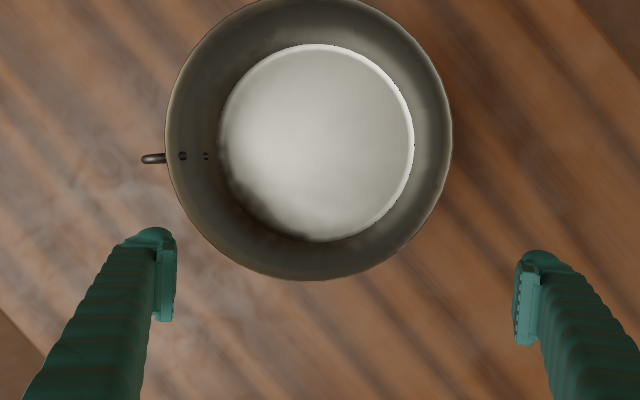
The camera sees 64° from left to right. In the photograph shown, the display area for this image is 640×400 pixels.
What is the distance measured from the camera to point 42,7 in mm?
454

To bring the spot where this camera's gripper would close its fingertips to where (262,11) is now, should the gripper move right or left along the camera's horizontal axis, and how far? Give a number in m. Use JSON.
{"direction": "left", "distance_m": 0.050}

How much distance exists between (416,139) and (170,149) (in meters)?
0.209

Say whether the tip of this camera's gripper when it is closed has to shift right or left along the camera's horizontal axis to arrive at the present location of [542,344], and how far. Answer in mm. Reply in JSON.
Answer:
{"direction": "right", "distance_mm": 85}

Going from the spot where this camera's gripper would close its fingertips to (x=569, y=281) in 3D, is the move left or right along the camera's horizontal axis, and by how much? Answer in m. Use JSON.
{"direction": "right", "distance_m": 0.107}

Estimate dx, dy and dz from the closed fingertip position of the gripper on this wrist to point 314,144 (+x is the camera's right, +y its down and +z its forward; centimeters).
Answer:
(-1.8, -9.5, 15.2)

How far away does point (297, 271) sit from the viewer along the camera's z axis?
342 mm

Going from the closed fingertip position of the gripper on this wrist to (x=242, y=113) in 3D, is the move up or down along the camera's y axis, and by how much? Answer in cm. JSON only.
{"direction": "up", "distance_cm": 12.2}

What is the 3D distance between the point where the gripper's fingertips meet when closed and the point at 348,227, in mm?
159

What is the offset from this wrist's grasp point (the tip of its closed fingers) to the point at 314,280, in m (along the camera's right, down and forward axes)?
(-0.017, 0.007, 0.035)

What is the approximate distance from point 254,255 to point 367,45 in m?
0.185

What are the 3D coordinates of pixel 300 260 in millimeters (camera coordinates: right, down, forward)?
(-14, 45, 378)

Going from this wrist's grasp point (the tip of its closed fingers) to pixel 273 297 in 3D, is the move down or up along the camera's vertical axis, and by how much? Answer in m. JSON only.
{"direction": "down", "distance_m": 0.044}

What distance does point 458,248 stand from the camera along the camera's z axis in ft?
1.511

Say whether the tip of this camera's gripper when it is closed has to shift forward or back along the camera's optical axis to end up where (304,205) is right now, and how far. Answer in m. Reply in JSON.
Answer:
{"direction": "forward", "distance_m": 0.157}

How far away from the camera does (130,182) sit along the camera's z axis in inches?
18.28

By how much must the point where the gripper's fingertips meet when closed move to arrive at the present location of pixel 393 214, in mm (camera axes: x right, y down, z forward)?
(47, -34, 120)

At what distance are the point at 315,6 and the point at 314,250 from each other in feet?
0.620

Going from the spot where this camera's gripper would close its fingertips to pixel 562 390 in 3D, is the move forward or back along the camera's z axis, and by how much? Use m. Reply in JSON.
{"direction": "back", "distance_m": 0.133}

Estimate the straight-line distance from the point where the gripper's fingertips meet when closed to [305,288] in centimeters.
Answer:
17.4
